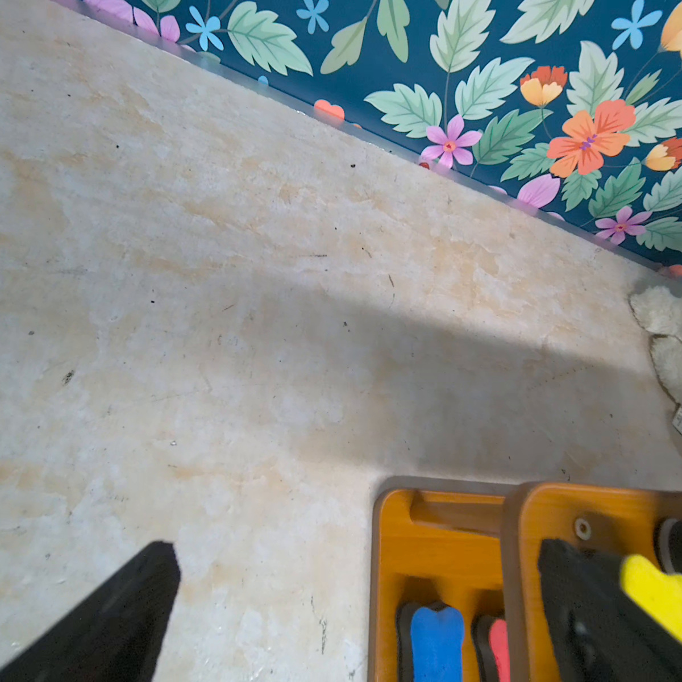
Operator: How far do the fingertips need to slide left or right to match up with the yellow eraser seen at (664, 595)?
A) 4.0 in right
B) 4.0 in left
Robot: A)
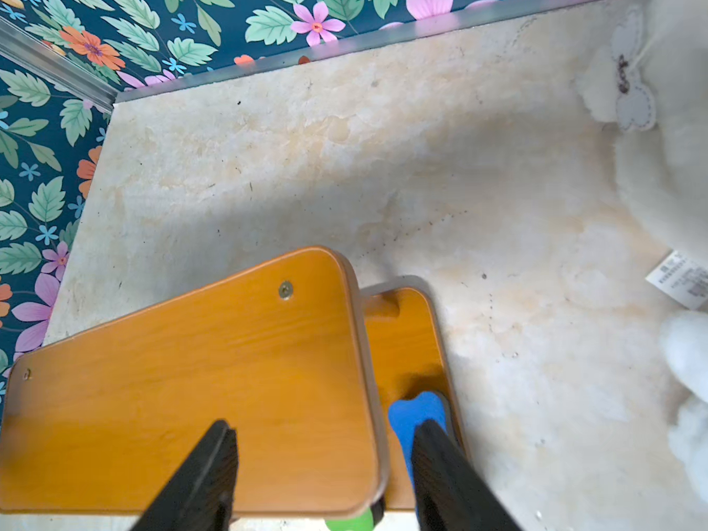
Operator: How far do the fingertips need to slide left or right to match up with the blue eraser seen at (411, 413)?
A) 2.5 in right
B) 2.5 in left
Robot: A)
